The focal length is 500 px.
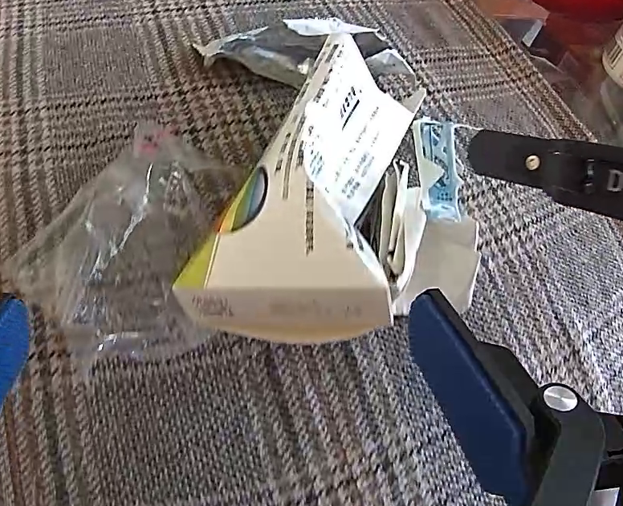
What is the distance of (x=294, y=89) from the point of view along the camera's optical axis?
0.889 ft

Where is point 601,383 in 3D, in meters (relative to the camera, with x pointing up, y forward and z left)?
(-0.077, 0.230, -0.159)

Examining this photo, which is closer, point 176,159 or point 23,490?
point 23,490

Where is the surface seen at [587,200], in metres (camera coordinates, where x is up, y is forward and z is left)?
(0.011, 0.126, -0.080)

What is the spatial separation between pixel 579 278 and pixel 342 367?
15.6 cm

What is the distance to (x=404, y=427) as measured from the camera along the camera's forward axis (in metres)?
0.197

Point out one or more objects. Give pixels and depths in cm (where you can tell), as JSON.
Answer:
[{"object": "clear crinkled plastic bag", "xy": [118, 239]}, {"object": "crushed white cardboard medicine box", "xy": [303, 239], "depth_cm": 14.6}]

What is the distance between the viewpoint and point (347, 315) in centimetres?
14.9

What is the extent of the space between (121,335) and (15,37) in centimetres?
20.0

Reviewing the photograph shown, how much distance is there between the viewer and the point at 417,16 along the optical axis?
341 mm

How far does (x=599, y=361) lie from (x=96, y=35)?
34.6 cm

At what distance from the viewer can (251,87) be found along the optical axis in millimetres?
263

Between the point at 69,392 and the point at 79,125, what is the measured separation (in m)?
0.134

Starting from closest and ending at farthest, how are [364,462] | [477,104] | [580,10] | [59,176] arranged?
[364,462], [59,176], [477,104], [580,10]

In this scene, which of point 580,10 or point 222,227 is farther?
point 580,10

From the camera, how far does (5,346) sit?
0.092m

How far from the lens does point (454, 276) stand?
0.712 ft

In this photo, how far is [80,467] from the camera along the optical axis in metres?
0.157
